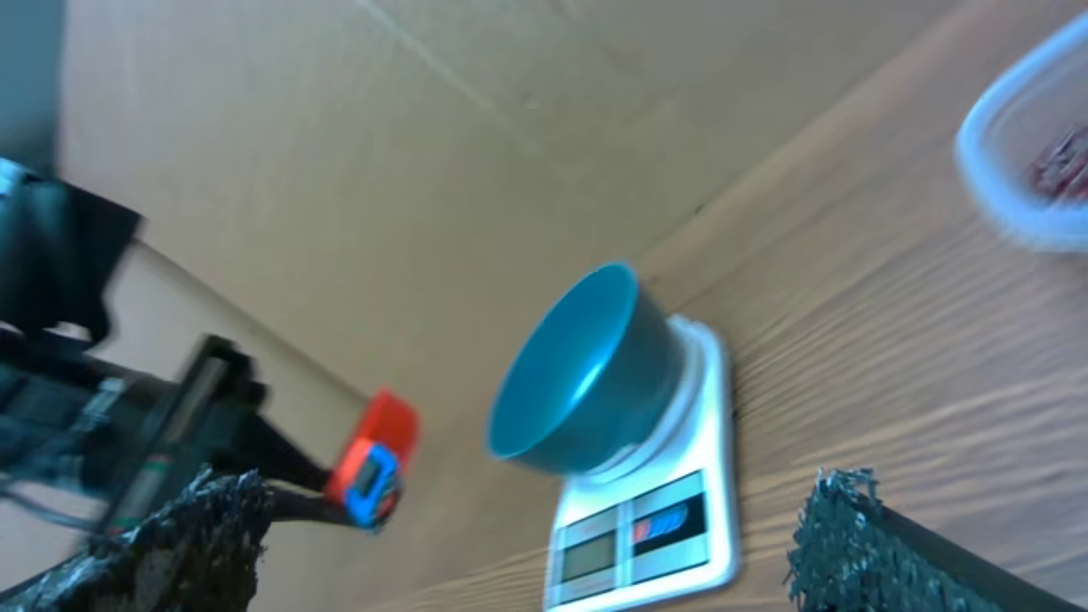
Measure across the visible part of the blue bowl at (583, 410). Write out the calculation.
Actual size ≈ 13.3 cm
Edge pixels: (534, 467), (649, 296)
Size in the image = √((649 − 534)² + (467 − 296)²) = 206 px
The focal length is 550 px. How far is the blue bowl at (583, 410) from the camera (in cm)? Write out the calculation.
Depth = focal length × actual size / size in the image = 550 × 13.3 / 206 = 35.5 cm
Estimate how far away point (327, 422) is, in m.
1.04
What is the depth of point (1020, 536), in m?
0.20
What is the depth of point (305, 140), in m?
0.70
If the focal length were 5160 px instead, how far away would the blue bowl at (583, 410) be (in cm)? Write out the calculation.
Depth = focal length × actual size / size in the image = 5160 × 13.3 / 206 = 333.1 cm
